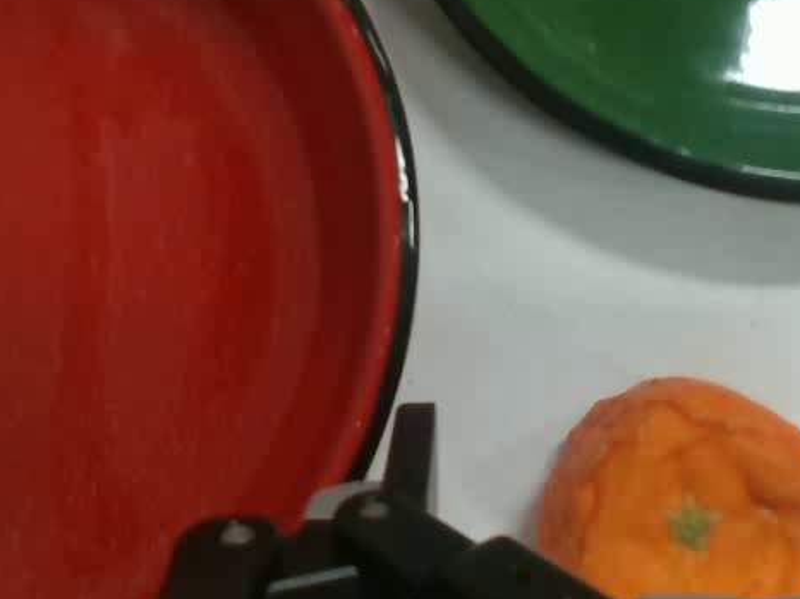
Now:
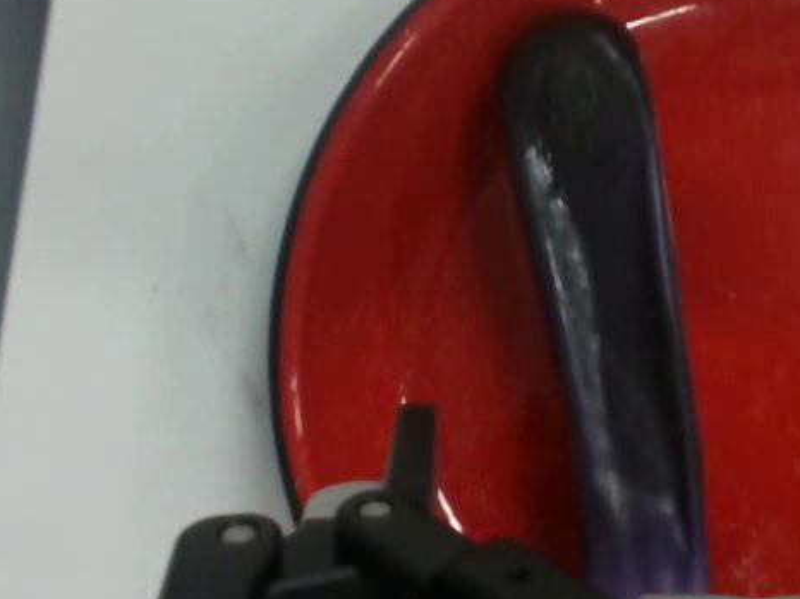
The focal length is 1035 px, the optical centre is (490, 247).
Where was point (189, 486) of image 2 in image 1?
out of view
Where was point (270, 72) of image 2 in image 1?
out of view
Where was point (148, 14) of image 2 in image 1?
out of view
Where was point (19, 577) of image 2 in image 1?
out of view
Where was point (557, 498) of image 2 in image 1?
out of view
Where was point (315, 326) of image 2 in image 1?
out of view
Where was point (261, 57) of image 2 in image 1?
out of view
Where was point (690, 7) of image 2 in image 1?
out of view
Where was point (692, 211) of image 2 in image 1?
out of view
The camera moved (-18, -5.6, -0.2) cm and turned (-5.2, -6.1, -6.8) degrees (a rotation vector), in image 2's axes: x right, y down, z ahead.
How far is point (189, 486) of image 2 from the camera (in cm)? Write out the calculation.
Match in image 1: out of view, so can't triangulate
Depth by eye: about 27.2 cm
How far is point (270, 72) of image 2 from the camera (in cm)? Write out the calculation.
Match in image 1: out of view, so can't triangulate
Depth by eye: about 28.6 cm
